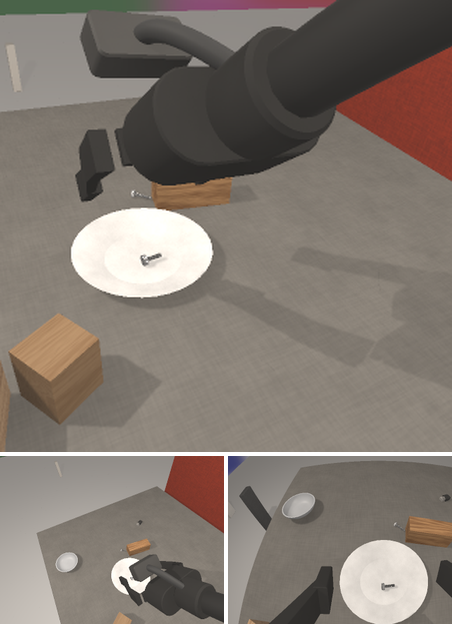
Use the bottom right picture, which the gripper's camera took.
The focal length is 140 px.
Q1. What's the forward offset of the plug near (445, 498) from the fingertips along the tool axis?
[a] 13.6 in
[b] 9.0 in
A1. b

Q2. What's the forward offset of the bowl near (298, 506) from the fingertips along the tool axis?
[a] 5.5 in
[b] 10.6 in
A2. b

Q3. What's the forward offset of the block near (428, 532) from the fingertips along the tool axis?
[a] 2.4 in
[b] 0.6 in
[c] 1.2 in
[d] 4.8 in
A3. d

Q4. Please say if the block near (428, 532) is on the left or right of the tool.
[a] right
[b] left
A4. a

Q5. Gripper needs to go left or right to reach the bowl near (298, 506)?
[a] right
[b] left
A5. b

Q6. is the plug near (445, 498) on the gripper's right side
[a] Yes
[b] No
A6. a

